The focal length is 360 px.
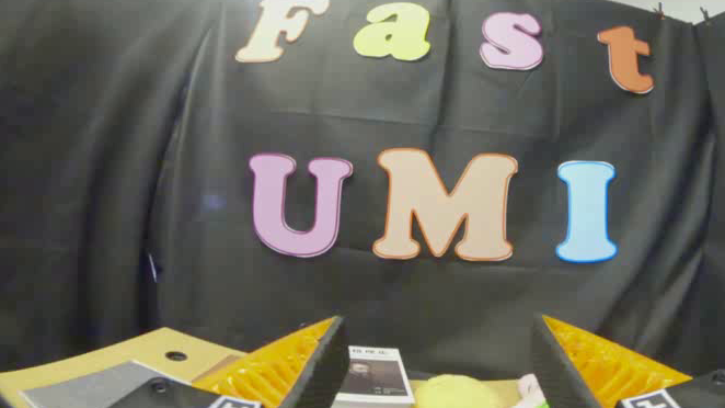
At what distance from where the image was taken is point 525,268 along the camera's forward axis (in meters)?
0.86

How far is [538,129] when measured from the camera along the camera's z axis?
0.87 metres

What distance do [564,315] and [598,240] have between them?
0.820 feet

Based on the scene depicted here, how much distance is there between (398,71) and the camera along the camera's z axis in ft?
3.22

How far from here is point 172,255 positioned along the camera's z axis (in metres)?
1.03

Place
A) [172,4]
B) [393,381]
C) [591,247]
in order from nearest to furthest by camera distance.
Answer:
[393,381] → [591,247] → [172,4]

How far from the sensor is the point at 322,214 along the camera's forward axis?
100.5cm

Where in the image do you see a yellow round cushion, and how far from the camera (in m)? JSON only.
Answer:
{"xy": [456, 407], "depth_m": 0.502}

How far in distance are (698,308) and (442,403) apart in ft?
2.78

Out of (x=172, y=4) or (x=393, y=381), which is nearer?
(x=393, y=381)

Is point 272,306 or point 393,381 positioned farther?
point 272,306

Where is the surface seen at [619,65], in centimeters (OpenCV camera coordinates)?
(76.2, -49.0, 81.3)

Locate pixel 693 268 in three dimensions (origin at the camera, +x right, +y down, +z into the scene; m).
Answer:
(0.923, 0.240, 0.690)

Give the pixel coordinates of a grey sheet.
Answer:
(82,394)

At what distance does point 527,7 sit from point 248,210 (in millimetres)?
1151

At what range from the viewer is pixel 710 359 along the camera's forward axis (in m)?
0.55

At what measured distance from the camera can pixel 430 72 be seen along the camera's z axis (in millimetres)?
956

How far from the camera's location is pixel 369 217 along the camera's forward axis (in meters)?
0.97

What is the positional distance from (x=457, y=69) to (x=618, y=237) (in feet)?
2.35
